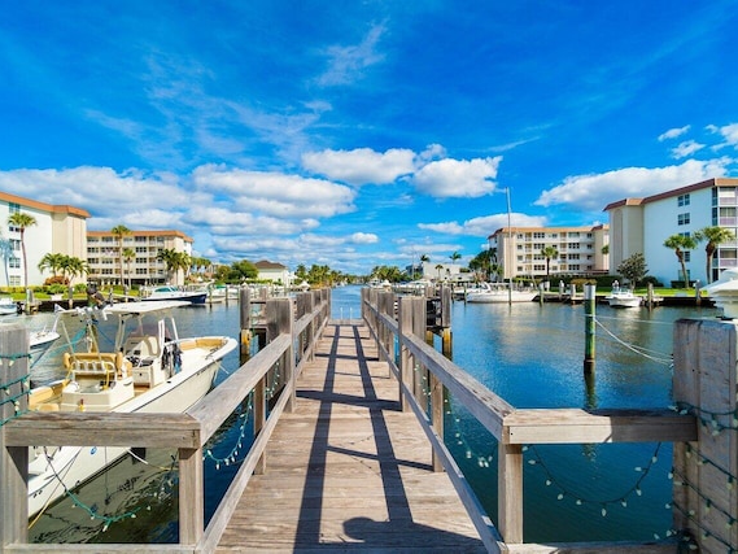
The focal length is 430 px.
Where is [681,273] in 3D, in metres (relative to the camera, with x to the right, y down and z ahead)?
(44.05, -0.51, 62.59)

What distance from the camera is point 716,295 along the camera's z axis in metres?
2.09

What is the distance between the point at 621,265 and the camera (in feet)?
226

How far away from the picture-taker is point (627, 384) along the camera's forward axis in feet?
51.4

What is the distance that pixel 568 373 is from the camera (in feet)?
57.0

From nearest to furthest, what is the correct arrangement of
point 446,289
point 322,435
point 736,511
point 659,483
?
1. point 736,511
2. point 322,435
3. point 659,483
4. point 446,289

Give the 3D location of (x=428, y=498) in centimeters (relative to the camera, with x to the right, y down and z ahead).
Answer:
(49, 185, 359)

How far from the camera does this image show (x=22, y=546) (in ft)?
6.34

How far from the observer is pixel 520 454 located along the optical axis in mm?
2101

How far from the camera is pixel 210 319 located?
128 ft

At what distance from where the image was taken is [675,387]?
2208 millimetres

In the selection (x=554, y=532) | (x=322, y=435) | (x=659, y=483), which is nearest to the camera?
(x=322, y=435)

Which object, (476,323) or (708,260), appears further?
(708,260)

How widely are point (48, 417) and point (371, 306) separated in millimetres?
9755

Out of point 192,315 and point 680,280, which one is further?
point 680,280

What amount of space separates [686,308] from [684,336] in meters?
51.4

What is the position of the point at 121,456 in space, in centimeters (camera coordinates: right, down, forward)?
(-500, 361, 841)

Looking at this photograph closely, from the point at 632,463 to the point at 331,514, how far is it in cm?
813

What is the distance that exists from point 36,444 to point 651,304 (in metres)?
50.6

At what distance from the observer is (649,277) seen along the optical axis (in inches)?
2658

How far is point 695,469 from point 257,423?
318 cm

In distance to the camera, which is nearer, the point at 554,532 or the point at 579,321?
the point at 554,532

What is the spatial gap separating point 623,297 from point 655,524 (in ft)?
146
